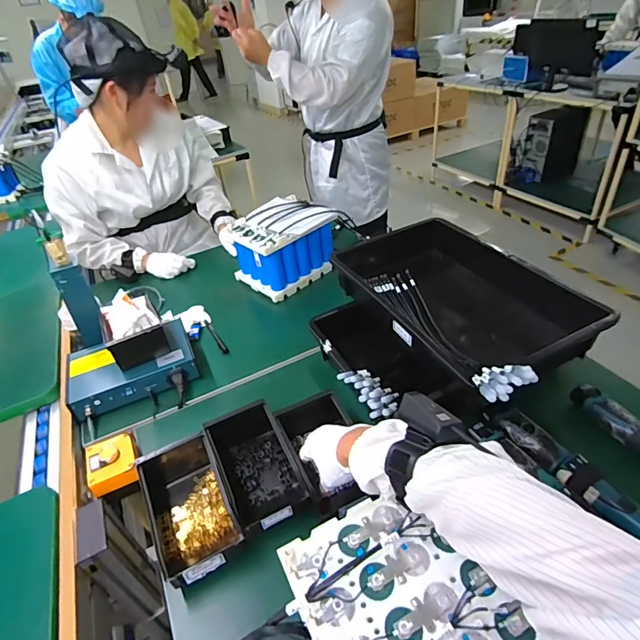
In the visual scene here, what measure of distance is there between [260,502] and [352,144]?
1268 millimetres

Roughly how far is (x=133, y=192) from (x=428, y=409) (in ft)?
3.37

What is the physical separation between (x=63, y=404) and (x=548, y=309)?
34.96 inches

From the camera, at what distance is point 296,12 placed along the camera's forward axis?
1.39 m

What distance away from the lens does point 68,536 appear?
571 millimetres

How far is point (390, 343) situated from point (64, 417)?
1.968 ft

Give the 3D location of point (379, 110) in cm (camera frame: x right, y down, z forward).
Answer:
(20.9, -73.6, 144.6)

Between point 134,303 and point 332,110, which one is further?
point 332,110

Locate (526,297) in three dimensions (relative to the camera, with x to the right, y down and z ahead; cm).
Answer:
(38.8, -4.2, 78.8)

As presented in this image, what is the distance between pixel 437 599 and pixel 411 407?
17.1 cm

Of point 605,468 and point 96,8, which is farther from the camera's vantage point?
point 96,8

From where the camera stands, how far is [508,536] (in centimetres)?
30.6

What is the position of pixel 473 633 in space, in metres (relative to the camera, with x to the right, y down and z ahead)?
(0.131, 0.267, 0.367)

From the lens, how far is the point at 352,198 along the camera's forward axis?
1.56 meters

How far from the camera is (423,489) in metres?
0.38

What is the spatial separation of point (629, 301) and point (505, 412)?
6.353 feet

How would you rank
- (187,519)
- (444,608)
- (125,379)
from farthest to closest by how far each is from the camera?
1. (125,379)
2. (187,519)
3. (444,608)

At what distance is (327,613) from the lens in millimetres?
385

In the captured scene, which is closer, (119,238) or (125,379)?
(125,379)

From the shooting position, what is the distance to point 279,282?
100.4 centimetres

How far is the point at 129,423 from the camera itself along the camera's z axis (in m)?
0.77

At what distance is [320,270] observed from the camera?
3.508 ft

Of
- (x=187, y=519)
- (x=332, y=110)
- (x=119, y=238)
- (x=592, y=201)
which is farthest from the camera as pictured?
(x=592, y=201)
